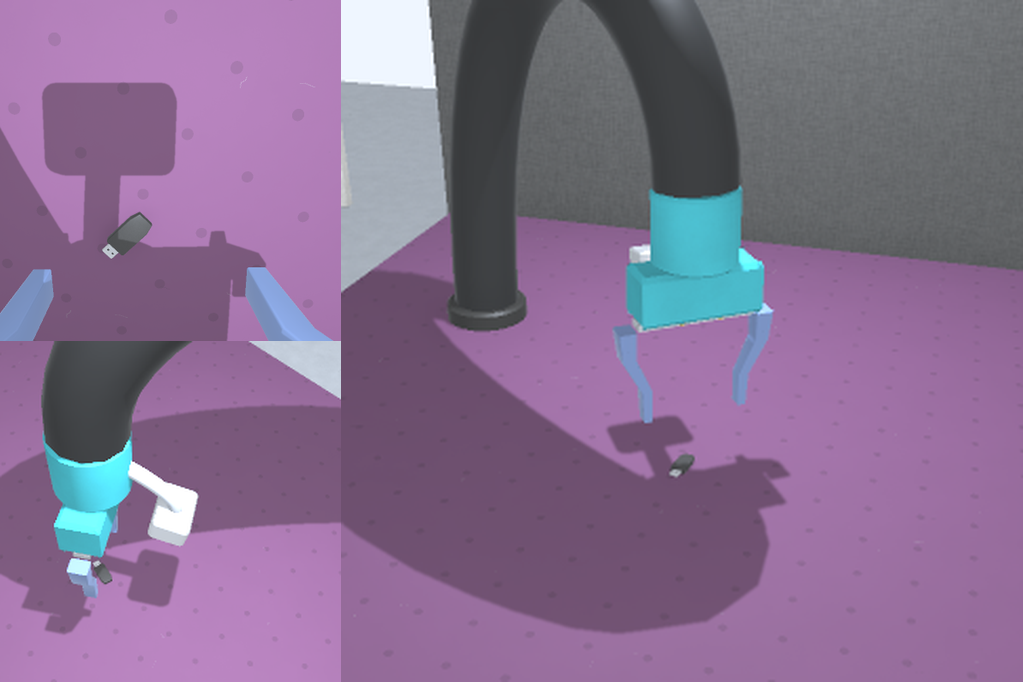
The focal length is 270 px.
1. How far are the surface at column 88, row 50 and the plug at column 127, row 235 from each other?
a) 10.5 centimetres b) 6.2 centimetres c) 3.7 centimetres
a)
2. Compute the depth of the plug at column 127, row 235 in camera coordinates.
a) 29.1 centimetres b) 8.8 centimetres c) 16.0 centimetres d) 4.8 centimetres
c)
3. Along the viewing direction, how far away is the surface at column 184, row 14?
a) 13.6 centimetres b) 25.9 centimetres c) 49.2 centimetres
a)
4. Depth to the surface at column 74, row 206, please.
a) 8.4 centimetres b) 4.4 centimetres c) 2.4 centimetres d) 15.7 centimetres
d)
5. The surface at column 187, row 198 — depth?
a) 4.6 centimetres b) 8.7 centimetres c) 16.3 centimetres d) 30.6 centimetres
c)
6. What depth does the camera see the surface at column 166, row 243 at?
a) 7.7 centimetres b) 81.5 centimetres c) 37.2 centimetres d) 16.9 centimetres
d)
7. Camera-to-surface at column 214, row 110 range?
a) 2.9 centimetres b) 8.7 centimetres c) 15.1 centimetres d) 5.0 centimetres
c)
